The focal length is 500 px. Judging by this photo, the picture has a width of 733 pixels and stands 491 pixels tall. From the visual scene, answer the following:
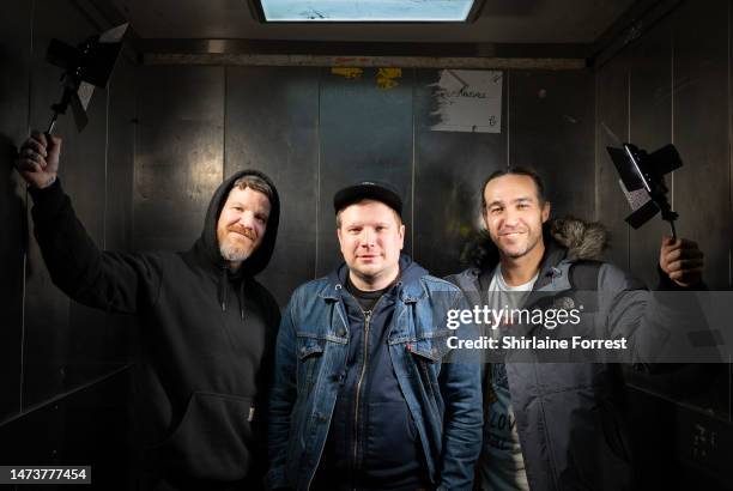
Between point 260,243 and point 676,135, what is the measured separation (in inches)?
37.6

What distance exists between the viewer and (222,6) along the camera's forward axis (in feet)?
3.78

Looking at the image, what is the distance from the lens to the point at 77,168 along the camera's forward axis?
1.08 meters

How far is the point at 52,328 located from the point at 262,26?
2.69ft

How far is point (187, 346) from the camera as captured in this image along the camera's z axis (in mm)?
1145

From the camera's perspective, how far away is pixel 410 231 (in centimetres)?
117

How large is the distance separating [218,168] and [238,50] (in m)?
0.28

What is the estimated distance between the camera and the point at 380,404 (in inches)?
43.8

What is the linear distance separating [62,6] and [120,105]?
22 cm

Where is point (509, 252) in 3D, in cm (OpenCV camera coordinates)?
(32, 1, 113)

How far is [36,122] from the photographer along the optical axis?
1021 mm

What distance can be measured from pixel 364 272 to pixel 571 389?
55cm

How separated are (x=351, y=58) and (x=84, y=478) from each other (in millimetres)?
1161

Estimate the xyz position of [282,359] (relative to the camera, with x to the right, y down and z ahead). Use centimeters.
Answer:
(-20, 26, 115)

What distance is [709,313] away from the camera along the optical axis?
1067 mm

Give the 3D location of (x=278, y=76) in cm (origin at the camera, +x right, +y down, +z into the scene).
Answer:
(-21, -40, 119)

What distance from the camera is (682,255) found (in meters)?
1.09

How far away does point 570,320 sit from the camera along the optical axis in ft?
3.77
